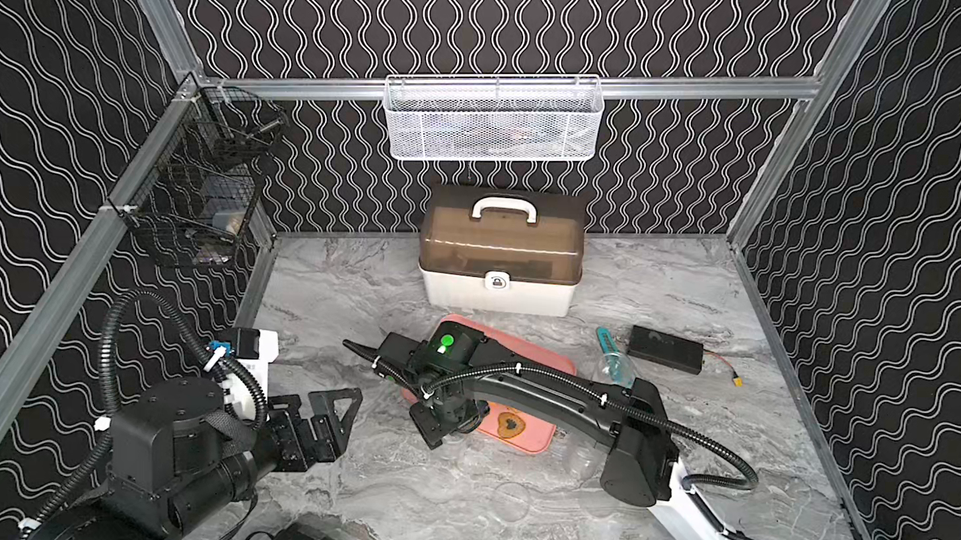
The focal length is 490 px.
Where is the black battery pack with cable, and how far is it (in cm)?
(678, 352), 100.2 cm
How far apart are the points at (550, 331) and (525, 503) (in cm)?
35.8
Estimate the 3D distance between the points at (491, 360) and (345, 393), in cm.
16.4
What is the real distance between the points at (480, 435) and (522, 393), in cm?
39.5
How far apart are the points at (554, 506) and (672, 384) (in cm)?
34.1
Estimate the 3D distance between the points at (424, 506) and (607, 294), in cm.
59.1
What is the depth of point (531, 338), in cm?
103.8
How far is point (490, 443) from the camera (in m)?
0.897
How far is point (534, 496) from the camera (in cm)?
84.4
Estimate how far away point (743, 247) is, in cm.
125.1
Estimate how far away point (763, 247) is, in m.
1.153
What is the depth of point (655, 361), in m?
0.996
